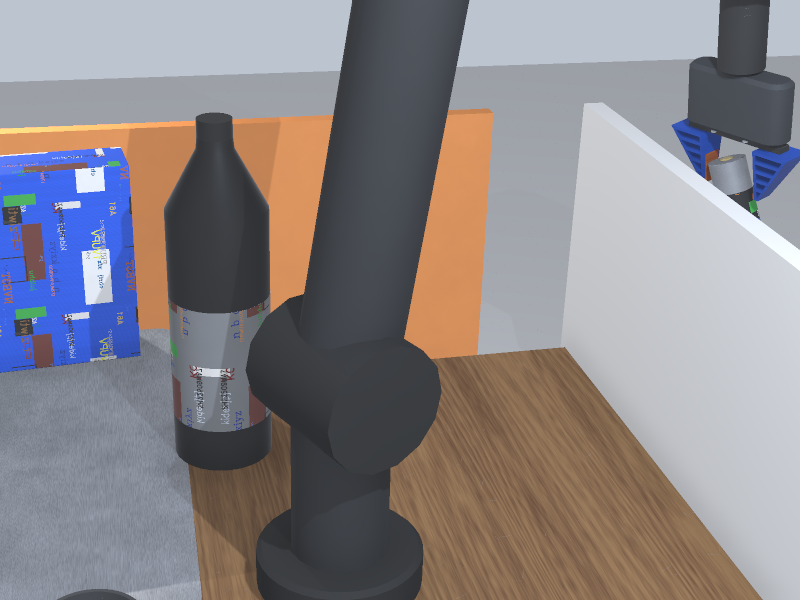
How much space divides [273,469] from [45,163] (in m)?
0.376

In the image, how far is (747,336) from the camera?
987 millimetres

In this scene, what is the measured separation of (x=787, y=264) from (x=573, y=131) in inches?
163.11

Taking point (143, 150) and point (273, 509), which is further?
point (143, 150)

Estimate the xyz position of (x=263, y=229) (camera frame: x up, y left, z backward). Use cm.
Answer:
(5.9, 11.4, -106.4)

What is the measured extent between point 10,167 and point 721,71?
0.661 meters

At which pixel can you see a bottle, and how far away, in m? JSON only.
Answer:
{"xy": [217, 302], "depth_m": 1.063}

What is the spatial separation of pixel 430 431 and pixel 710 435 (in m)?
0.272

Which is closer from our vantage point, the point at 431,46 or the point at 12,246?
the point at 431,46

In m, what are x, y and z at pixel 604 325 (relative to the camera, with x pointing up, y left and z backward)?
(-0.025, -0.202, -1.262)

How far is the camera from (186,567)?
3.301 ft

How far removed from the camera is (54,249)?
1.245 m

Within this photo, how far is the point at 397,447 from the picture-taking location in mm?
907

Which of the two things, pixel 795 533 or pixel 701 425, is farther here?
pixel 701 425

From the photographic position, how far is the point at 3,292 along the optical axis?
1.246m

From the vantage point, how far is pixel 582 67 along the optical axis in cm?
588.4

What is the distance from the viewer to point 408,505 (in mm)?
1095

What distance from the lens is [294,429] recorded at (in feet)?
3.031
